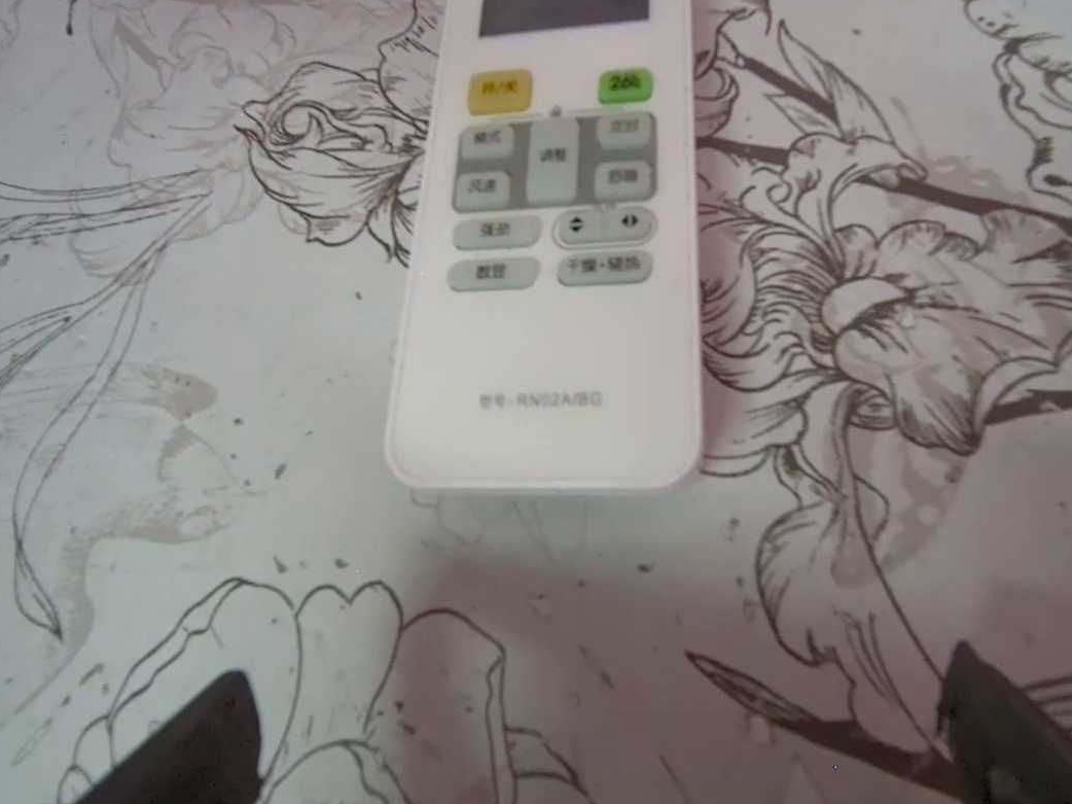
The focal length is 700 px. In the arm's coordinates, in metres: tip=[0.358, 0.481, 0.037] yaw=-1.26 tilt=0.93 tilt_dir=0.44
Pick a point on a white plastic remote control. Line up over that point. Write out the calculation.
White plastic remote control: pixel (546, 377)
Spot straight below the gripper: (617, 703)
Error right in the image ≈ -0.009 m
Error up in the image ≈ 0.048 m
Image right, in the arm's axes = (cos(yaw), sin(yaw)) = (cos(-1.26), sin(-1.26)) = (0.306, -0.952)
Image up, in the arm's axes = (-sin(yaw), cos(yaw)) = (0.952, 0.306)
Move = error right × image right + error up × image up = -0.009 × (0.306, -0.952) + 0.048 × (0.952, 0.306) = (0.043, 0.023) m
Target = tip + move = (0.358, 0.481) + (0.043, 0.023) = (0.401, 0.504) m
Length of the move = √(0.043² + 0.023²) = 0.049 m
Lined up already (within 0.02 m)? 0.049 ≥ 0.02, so no
